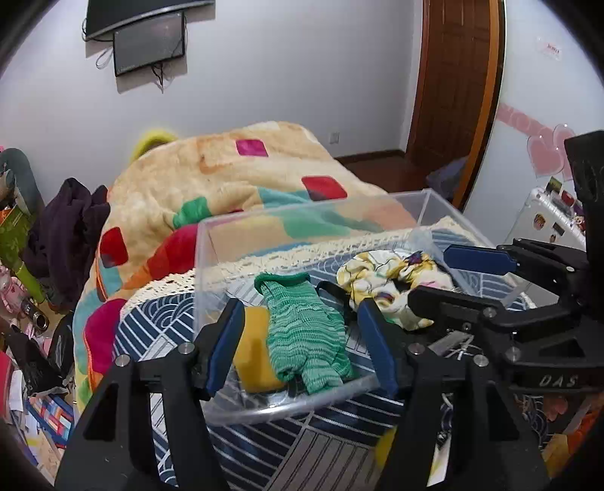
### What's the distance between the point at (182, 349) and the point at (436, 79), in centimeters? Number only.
222.3

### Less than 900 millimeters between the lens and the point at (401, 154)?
nope

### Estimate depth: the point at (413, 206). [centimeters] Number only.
24.6

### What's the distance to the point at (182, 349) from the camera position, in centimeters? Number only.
7.2

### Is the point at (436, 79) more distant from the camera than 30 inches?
yep

